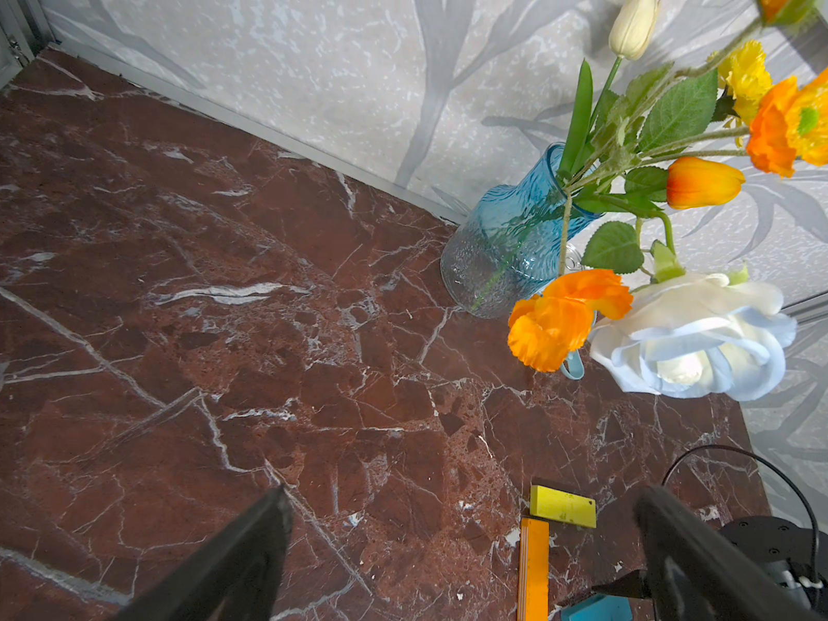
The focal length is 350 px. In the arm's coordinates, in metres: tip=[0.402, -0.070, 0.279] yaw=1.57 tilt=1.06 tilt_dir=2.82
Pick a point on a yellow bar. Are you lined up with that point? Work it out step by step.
Yellow bar: at (557, 505)
Going straight down, the gripper lands at: (315, 512)
Error right in the image ≈ 0.260 m
Error up in the image ≈ 0.006 m
Image right, in the arm's axes = (cos(yaw), sin(yaw)) = (cos(1.57), sin(1.57)) = (0.001, 1.000)
Image up, in the arm's axes = (-sin(yaw), cos(yaw)) = (-1.000, 0.001)
Move = error right × image right + error up × image up = 0.260 × (0.001, 1.000) + 0.006 × (-1.000, 0.001) = (-0.006, 0.260) m
Goal = tip + move = (0.402, -0.070) + (-0.006, 0.260) = (0.396, 0.190) m
Distance to move = √((-0.006)² + 0.260²) = 0.260 m
Lined up (within 0.02 m)? 0.260 ≥ 0.02, so no
